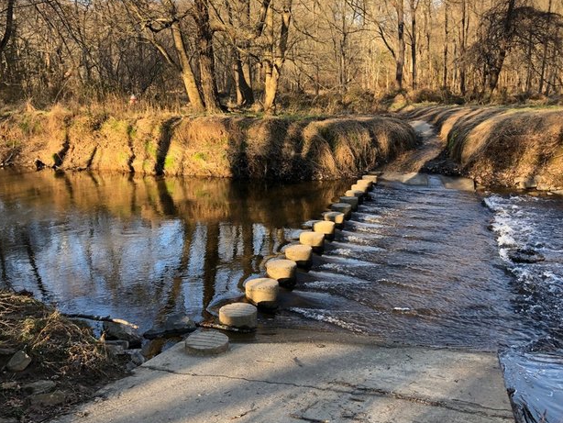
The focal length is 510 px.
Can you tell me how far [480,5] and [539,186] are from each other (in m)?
22.3

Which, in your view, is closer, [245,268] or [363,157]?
[245,268]

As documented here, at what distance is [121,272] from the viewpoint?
6902mm

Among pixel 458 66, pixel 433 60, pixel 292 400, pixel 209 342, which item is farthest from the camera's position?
pixel 433 60

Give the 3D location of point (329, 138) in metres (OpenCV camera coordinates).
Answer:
(1.33, -2.03, 13.97)

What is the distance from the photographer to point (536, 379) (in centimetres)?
396

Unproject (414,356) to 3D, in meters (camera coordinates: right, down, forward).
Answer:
(1.10, 1.20, 4.17)

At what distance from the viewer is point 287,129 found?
14.0m

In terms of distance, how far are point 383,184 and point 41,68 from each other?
16.1 meters

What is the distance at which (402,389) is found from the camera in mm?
3513

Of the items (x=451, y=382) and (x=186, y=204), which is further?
(x=186, y=204)

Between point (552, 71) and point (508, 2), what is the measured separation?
10.2 m

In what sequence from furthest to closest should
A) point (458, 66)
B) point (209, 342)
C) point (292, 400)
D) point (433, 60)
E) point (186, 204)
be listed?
point (433, 60) → point (458, 66) → point (186, 204) → point (209, 342) → point (292, 400)

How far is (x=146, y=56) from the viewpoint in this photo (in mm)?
22838

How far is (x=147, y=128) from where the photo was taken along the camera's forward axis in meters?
15.5

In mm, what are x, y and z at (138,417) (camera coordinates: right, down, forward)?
(-889, 1282, 3217)

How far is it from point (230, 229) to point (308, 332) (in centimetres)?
449

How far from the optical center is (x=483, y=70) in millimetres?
22691

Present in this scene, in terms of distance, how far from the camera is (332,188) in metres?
12.8

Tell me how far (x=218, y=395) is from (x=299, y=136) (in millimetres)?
10955

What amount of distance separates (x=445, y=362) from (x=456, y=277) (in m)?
2.69

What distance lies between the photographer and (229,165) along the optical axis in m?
14.4

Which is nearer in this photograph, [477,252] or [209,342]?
[209,342]
